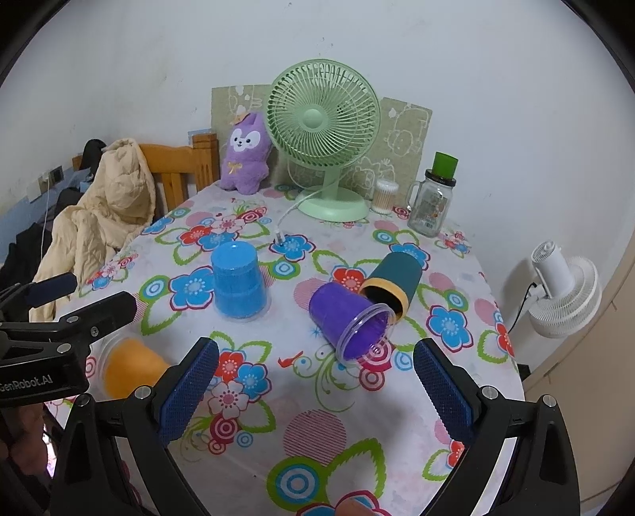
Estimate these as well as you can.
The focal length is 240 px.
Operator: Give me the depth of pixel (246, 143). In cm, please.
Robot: about 52 centimeters
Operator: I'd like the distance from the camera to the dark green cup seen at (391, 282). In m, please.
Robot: about 0.28 meters
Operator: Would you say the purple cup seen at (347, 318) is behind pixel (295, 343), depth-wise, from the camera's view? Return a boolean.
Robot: false
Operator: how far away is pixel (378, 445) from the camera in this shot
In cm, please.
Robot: about 18 centimeters
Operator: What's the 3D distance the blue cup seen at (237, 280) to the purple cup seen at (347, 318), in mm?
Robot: about 121 millimeters
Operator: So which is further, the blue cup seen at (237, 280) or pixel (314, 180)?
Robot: pixel (314, 180)
